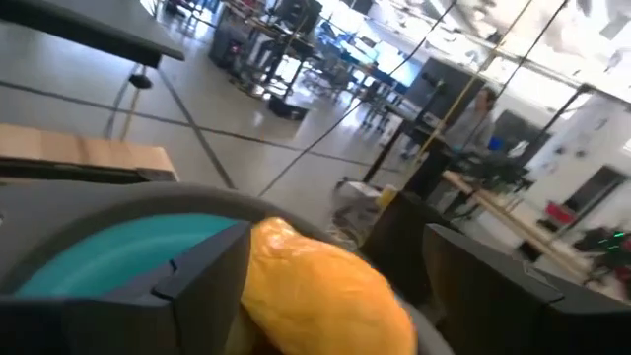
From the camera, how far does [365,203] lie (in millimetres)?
2893

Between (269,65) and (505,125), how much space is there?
3037 millimetres

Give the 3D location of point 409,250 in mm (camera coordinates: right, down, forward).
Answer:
(625, 461, 2057)

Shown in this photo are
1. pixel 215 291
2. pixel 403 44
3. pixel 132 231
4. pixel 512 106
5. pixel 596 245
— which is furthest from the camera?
pixel 403 44

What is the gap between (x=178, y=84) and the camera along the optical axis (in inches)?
129.75

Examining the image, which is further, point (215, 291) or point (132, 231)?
point (132, 231)

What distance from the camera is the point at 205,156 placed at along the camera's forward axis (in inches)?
95.51

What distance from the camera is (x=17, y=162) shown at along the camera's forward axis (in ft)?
1.31

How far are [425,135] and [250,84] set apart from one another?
8.564 feet

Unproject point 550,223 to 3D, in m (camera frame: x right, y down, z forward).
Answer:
(1.727, 0.319, 2.296)

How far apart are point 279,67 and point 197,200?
14.268 ft

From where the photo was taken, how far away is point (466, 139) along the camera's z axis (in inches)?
99.52

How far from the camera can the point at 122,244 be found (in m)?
0.14

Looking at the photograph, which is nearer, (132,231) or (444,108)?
(132,231)

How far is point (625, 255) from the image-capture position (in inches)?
79.22

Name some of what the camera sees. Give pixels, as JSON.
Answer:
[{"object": "yellow fruit", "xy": [325, 286]}]

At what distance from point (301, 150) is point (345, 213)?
3.380ft

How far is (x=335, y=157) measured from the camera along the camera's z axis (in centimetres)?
379.7
